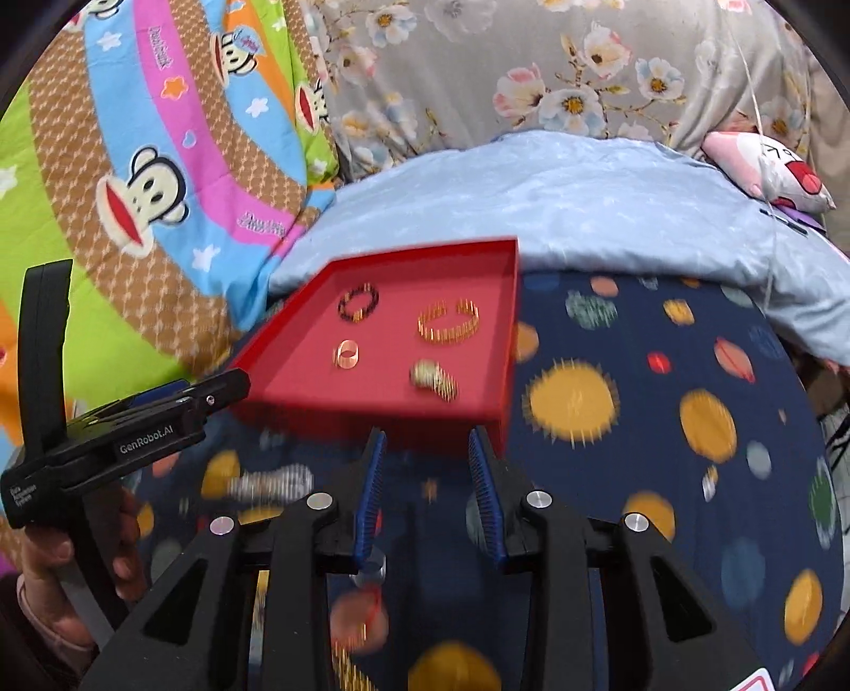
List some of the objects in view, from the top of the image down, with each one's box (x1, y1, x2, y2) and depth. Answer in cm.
1. light blue blanket: [271, 131, 850, 365], 44.5 cm
2. red box: [232, 239, 518, 458], 30.9 cm
3. gold bracelet: [418, 300, 479, 344], 29.7 cm
4. gold ring: [333, 340, 359, 369], 31.5 cm
5. gold hair claw clip: [410, 360, 457, 401], 24.9 cm

